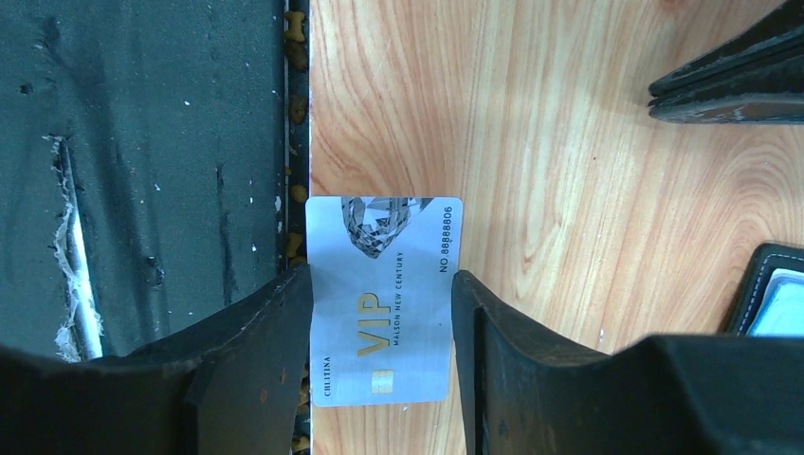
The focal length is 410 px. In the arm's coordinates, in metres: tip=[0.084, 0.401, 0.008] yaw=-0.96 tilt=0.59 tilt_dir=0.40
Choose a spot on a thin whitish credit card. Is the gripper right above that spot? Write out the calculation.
Thin whitish credit card: at (383, 241)
Spot straight below the gripper: (381, 274)
Gap right in the picture ≈ 0.001 m
Gap up in the picture ≈ 0.013 m
Picture right, in the arm's axes = (cos(yaw), sin(yaw)) = (cos(-0.96), sin(-0.96)) = (0.574, -0.819)
Picture up, in the arm's axes = (-sin(yaw), cos(yaw)) = (0.819, 0.574)
Move = gap right · picture right + gap up · picture up = 0.001 · (0.574, -0.819) + 0.013 · (0.819, 0.574) = (0.011, 0.007) m
Target = tip + move = (0.084, 0.401) + (0.011, 0.007) = (0.095, 0.408) m
Length of the move = √(0.011² + 0.007²) = 0.013 m
Lined up (within 0.02 m)? 0.013 < 0.02, so yes
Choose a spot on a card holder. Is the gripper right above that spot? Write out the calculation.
Card holder: at (769, 305)
Spot straight below the gripper: (381, 274)
Gap right in the picture ≈ 0.150 m
Gap up in the picture ≈ -0.017 m
Picture right, in the arm's axes = (cos(yaw), sin(yaw)) = (cos(-0.96), sin(-0.96)) = (0.574, -0.819)
Picture up, in the arm's axes = (-sin(yaw), cos(yaw)) = (0.819, 0.574)
Move = gap right · picture right + gap up · picture up = 0.150 · (0.574, -0.819) + (-0.017) · (0.819, 0.574) = (0.072, -0.133) m
Target = tip + move = (0.084, 0.401) + (0.072, -0.133) = (0.156, 0.268) m
Length of the move = √(0.072² + (-0.133)²) = 0.151 m
Lined up (within 0.02 m)? 0.151 ≥ 0.02, so no
